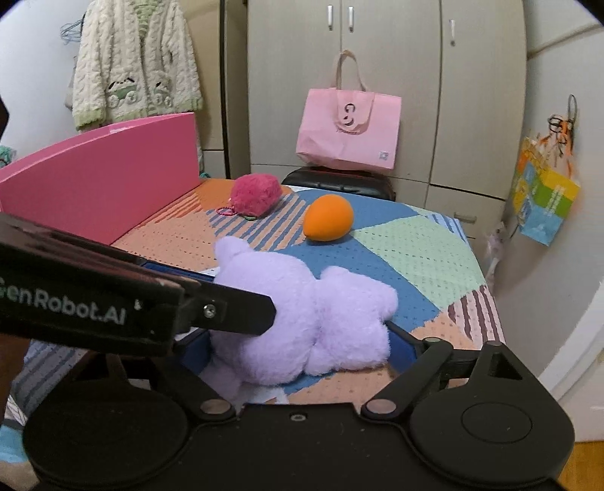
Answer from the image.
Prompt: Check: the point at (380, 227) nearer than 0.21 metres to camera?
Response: nope

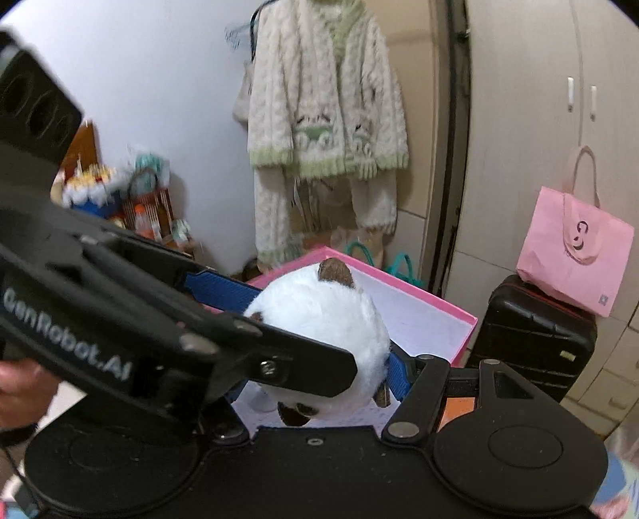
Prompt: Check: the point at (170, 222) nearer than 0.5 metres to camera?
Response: nope

